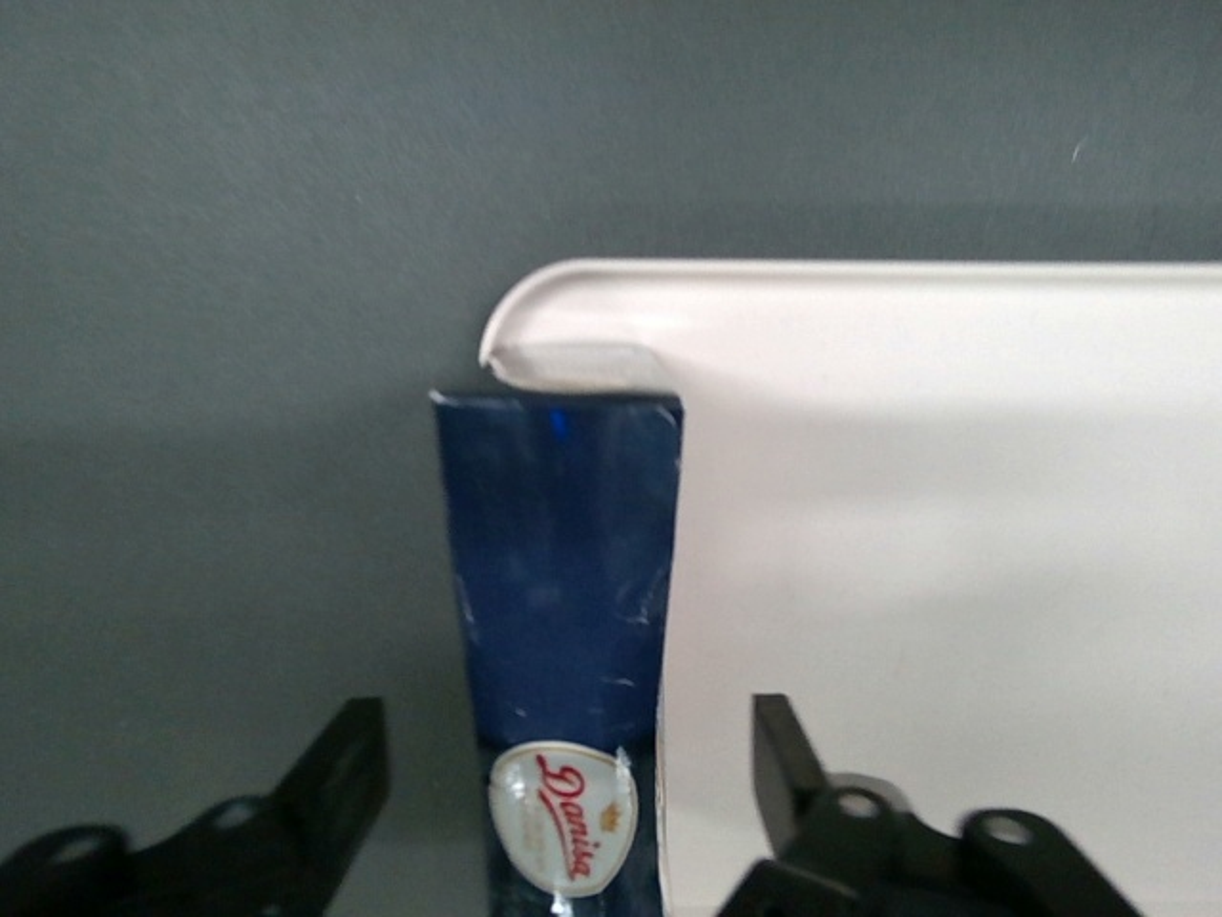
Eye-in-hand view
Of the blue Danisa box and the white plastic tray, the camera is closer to the blue Danisa box.
